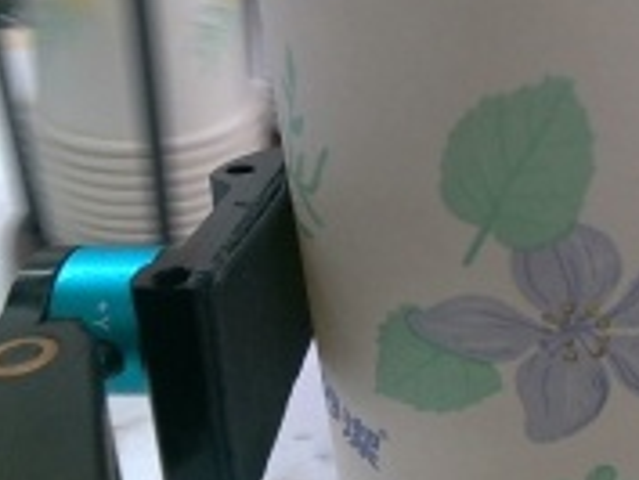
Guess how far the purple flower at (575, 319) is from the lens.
The distance between the lens and the purple flower at (575, 319) is 7.0 centimeters.
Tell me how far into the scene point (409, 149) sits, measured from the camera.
Point (409, 149) sits 6.8 centimeters from the camera.
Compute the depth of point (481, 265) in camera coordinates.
Point (481, 265) lies at roughly 7.0 centimeters from the camera.
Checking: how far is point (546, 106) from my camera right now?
Looking through the camera, point (546, 106) is about 6.0 centimeters away.
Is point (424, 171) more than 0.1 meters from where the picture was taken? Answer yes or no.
No.
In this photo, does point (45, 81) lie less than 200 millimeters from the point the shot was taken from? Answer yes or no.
No.
